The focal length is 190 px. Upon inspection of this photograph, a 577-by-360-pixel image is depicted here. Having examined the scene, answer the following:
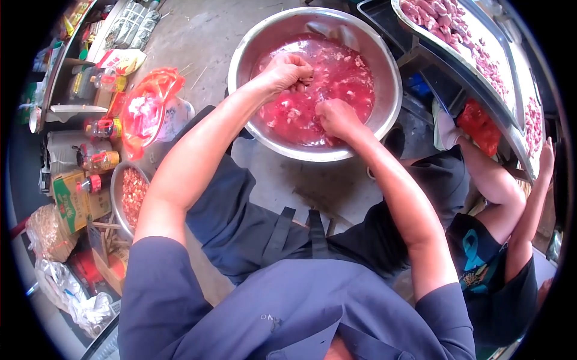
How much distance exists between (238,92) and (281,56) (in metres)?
0.107

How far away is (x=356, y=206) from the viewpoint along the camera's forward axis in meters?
0.742

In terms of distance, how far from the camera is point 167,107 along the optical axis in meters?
0.496

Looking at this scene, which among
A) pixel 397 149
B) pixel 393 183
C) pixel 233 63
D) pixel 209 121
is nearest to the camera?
pixel 209 121

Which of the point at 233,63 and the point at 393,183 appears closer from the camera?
the point at 393,183

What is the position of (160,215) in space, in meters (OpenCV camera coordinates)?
(-0.156, 0.038, 0.186)

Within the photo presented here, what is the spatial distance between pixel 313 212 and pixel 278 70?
376mm

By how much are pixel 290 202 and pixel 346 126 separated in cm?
48.4

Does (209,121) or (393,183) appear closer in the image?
(209,121)

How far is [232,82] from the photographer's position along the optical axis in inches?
13.69

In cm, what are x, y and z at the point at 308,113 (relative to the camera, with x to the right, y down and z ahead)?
(4.8, -16.7, 40.8)

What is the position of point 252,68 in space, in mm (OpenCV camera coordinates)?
(-86, -282, 379)

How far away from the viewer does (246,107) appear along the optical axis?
0.256m

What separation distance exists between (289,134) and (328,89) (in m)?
0.147

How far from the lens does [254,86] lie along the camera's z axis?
0.248m

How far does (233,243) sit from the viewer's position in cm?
32.6

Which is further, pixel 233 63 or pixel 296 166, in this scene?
pixel 296 166

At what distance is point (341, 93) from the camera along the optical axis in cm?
39.6

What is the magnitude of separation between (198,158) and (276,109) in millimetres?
243

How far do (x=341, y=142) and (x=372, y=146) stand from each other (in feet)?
0.371

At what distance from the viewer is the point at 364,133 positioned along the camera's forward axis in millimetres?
308

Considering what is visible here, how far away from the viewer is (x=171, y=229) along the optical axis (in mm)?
187

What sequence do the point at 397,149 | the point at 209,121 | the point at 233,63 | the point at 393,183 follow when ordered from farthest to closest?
1. the point at 397,149
2. the point at 233,63
3. the point at 393,183
4. the point at 209,121
